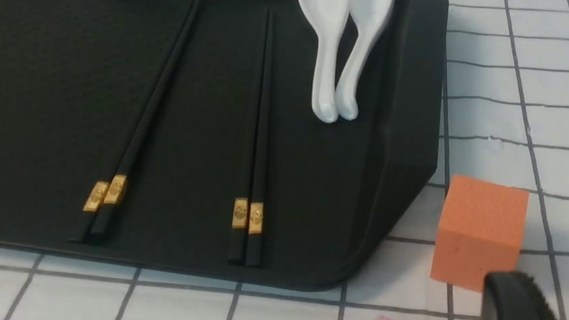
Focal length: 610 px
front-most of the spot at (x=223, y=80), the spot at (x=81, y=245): The spot at (x=81, y=245)
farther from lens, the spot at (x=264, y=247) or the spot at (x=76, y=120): The spot at (x=76, y=120)
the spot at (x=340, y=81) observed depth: 0.369 m
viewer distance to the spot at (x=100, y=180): 0.326 m
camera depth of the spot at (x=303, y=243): 0.290 m
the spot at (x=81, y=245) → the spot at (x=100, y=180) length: 0.047 m
